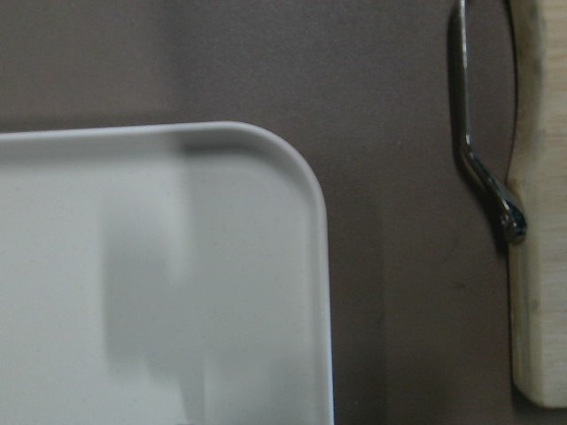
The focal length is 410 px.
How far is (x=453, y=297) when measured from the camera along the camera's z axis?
156 mm

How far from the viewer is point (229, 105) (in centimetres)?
15.5

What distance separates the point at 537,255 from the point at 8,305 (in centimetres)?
19.7

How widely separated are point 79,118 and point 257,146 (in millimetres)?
70

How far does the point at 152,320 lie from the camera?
16.0 centimetres

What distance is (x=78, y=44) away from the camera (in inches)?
6.13

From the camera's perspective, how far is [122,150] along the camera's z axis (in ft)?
0.51

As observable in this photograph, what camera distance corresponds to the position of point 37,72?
0.16m

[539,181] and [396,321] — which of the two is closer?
[539,181]

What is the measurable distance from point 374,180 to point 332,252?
0.03 metres

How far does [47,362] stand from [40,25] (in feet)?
0.43

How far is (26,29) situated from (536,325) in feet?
0.71

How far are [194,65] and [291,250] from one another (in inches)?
3.10

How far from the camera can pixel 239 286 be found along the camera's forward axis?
0.16m

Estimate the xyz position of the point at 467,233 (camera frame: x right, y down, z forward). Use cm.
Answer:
(6.9, 0.8, 15.4)

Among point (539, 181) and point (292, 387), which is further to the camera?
point (292, 387)

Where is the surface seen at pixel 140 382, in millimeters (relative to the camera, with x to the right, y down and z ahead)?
(-57, 67, 161)

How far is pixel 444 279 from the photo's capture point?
0.16 metres

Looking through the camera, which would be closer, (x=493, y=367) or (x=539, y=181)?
(x=539, y=181)

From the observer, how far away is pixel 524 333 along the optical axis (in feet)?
0.47

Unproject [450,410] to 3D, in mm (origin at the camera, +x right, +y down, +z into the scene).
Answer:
(64, 78, 159)
